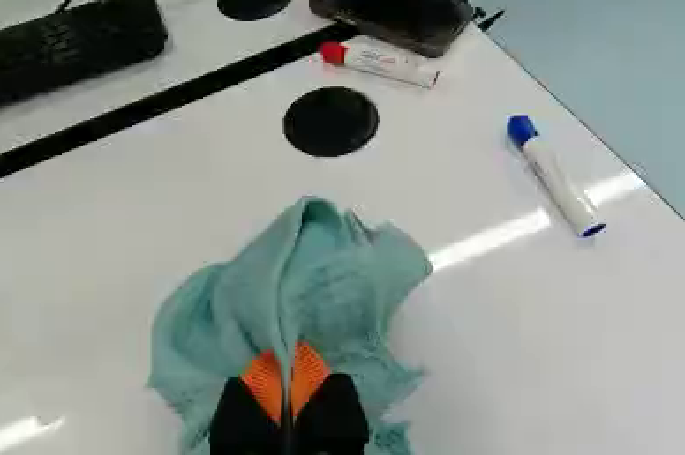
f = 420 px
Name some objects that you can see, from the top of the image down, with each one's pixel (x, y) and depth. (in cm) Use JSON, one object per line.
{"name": "whiteboard marker", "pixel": [401, 67], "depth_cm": 40.2}
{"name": "whiteboard marker", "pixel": [574, 205], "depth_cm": 31.9}

